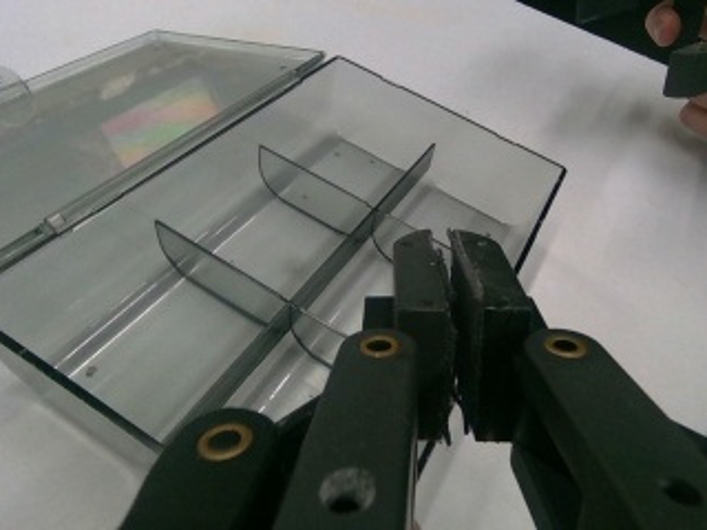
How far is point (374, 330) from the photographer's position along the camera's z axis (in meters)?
0.076

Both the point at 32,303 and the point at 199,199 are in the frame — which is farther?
the point at 199,199

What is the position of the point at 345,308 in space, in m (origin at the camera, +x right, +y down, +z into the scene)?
(-0.003, 0.018, 0.196)

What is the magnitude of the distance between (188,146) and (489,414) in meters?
0.145

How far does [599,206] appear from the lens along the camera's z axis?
0.267m

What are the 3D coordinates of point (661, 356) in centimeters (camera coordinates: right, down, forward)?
(14.0, 4.2, 20.6)

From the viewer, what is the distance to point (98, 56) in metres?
0.275

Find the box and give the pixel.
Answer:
(544, 204)

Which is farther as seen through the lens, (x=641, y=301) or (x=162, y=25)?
(x=162, y=25)

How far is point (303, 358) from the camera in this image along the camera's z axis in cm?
18.0

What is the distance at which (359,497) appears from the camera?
0.049m

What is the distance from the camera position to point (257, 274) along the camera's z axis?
0.201 meters

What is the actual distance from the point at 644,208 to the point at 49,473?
30.5 centimetres

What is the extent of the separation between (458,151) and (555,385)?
0.184 m

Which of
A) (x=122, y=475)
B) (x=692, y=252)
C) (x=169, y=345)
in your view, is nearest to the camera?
(x=122, y=475)

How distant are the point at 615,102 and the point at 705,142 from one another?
7.2cm

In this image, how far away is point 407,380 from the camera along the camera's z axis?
0.065m

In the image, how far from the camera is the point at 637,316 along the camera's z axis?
0.717 ft
